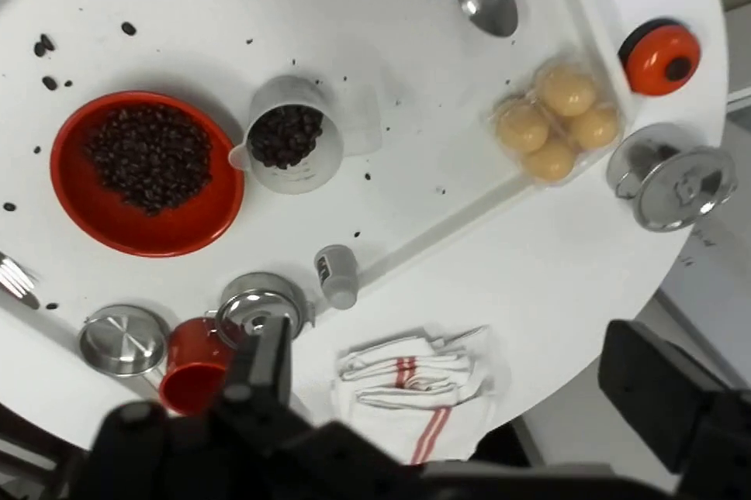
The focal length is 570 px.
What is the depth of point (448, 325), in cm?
75.2
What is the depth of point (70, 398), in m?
0.725
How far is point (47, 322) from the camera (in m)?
0.636
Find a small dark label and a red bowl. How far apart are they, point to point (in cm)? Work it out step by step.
Small dark label: at (324, 271), depth ≈ 61.8 cm
Red bowl: at (173, 232), depth ≈ 55.7 cm
Offset across the image ≈ 15.2 cm
Depth offset = 61.8 − 55.7 = 6.1 cm
Distance = √(offset across the image² + depth offset²) = √(15.2² + 6.1²) = 16.4 cm
